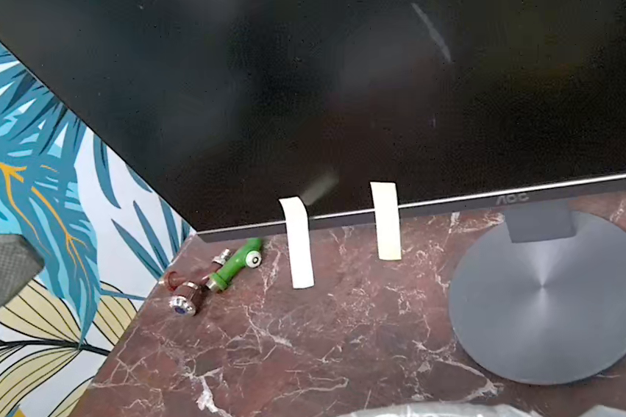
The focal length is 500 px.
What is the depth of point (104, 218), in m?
0.773
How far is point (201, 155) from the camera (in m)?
0.395
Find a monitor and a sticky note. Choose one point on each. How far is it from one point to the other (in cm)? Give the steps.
Monitor: pixel (482, 19), depth ≈ 26.4 cm
Sticky note: pixel (296, 218), depth ≈ 42.6 cm
Offset across the image ≈ 15.1 cm
Depth offset = 42.6 - 26.4 = 16.2 cm
Distance = √(offset across the image² + depth offset²) = √(15.1² + 16.2²) = 22.1 cm
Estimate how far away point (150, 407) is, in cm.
63.8
